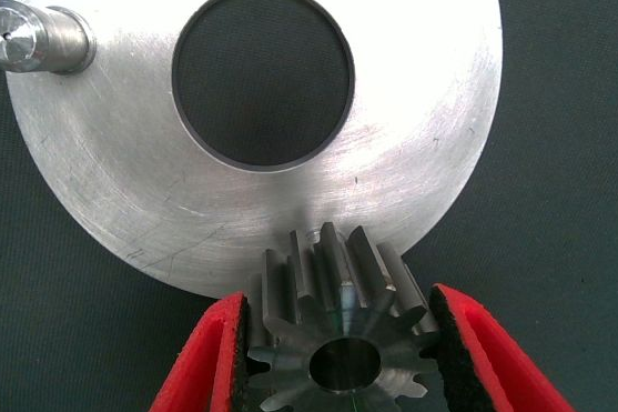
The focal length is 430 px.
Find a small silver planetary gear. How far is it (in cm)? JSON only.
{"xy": [340, 354], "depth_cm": 9.1}
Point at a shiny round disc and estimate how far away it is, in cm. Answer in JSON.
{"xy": [109, 182], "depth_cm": 12.6}
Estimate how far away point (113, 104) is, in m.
0.119
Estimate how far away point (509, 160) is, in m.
0.137
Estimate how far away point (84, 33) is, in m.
0.111
